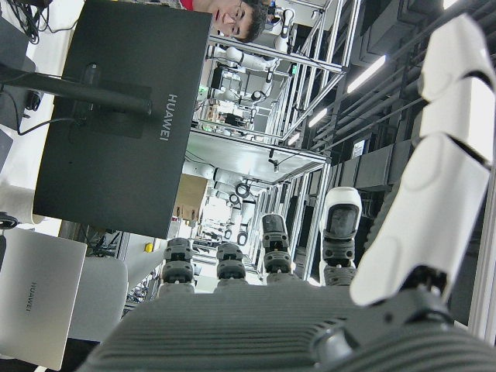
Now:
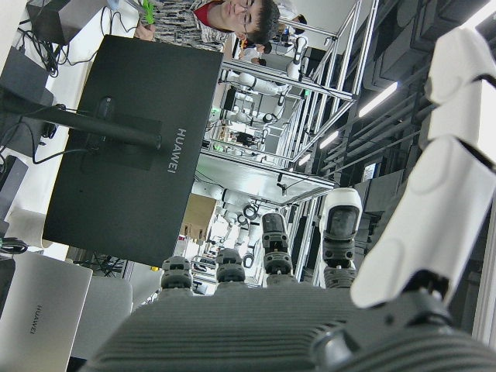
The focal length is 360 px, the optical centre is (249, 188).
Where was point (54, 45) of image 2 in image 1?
[33, 8]
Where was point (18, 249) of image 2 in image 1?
[9, 224]
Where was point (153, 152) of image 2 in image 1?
[143, 120]
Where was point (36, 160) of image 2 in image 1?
[21, 131]
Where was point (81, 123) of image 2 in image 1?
[67, 90]
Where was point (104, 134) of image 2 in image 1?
[91, 101]
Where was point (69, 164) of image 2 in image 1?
[56, 134]
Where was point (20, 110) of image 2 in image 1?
[1, 77]
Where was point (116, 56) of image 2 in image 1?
[100, 19]
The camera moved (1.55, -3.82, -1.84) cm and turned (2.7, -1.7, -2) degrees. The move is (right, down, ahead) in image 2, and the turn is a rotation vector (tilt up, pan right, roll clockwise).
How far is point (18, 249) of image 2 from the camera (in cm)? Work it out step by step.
In image 1: (9, 224)
Lens distortion: small
With the camera's turn undone = (9, 224) rotated by (-2.7, 1.7, 2) degrees = (22, 232)
Parallax in y = 232 - 249 = -17 px
Pixels from centre = 232 - 188 = 44 px
Depth = (focal length * move down - pixels from centre * move ahead) / parallax = (360 * (-3.82) - 44 * (-1.84)) / (-17) = (-1375.2 - (-80.96)) / (-17) = -1294.24 / (-17) = 76.1 cm
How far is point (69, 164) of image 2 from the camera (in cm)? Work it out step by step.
In image 1: (56, 134)
Lens distortion: small
With the camera's turn undone = (56, 134) rotated by (-2.7, 1.7, 2) degrees = (72, 146)
Parallax in y = 146 - 164 = -18 px
Pixels from centre = 146 - 188 = -42 px
Depth = (focal length * move down - pixels from centre * move ahead) / parallax = (360 * (-3.82) - (-42) * (-1.84)) / (-18) = (-1375.2 - 77.28) / (-18) = -1452.48 / (-18) = 80.7 cm
